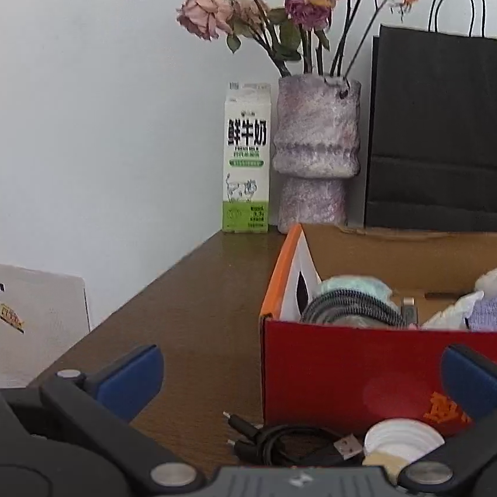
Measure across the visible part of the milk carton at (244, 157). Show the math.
Real size ~ 6.9 cm
Endpoints: (224, 157), (269, 158)
Size in pixels = sqrt((269 - 224)**2 + (158 - 157)**2) = 45 px
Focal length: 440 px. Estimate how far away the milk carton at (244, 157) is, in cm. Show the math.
Distance = focal length * real size / size in pixels = 440 * 6.9 / 45 = 67.5 cm
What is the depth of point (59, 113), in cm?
78.0
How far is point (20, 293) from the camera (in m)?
0.90
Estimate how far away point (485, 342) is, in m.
0.20
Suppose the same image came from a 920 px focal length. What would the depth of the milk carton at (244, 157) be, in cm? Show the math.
Distance = focal length * real size / size in pixels = 920 * 6.9 / 45 = 141.1 cm
